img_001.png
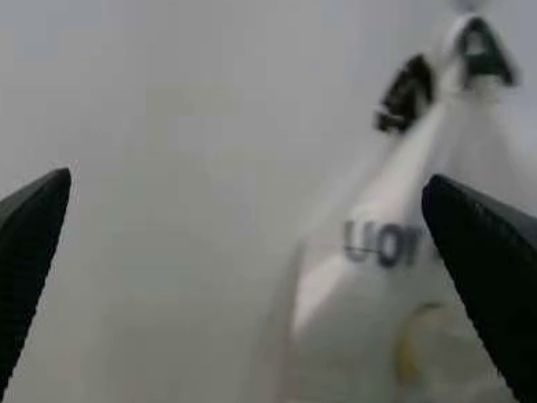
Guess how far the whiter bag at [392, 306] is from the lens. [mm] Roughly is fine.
About 456 millimetres.
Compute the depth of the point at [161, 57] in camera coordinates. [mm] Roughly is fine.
About 403 millimetres.
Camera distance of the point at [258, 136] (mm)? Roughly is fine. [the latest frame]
About 439 millimetres.
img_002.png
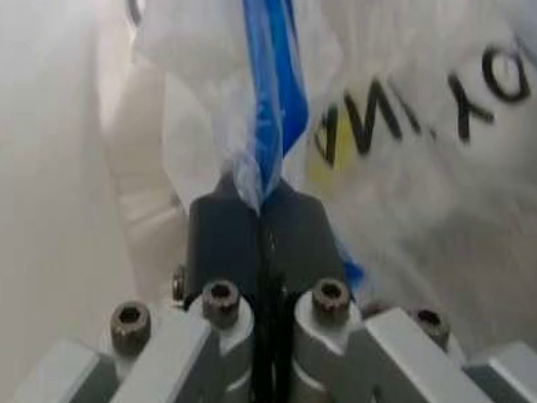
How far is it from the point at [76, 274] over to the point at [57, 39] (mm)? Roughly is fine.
About 191 millimetres.
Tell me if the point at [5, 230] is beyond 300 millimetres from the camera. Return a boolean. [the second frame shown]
True
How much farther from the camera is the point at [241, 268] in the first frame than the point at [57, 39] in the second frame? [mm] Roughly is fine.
105 millimetres.
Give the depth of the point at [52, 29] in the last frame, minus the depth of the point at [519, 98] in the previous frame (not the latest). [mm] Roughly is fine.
-139 millimetres.
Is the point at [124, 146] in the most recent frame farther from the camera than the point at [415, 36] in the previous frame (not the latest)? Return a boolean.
False
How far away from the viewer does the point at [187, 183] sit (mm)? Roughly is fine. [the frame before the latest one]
About 432 millimetres.
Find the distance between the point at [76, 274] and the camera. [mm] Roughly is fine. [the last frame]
About 455 millimetres.
